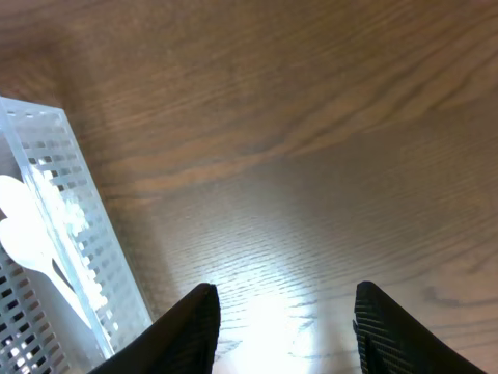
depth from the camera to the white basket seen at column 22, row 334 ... 33.7 cm
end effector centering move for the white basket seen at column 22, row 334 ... left 26.3 cm, then down 20.5 cm
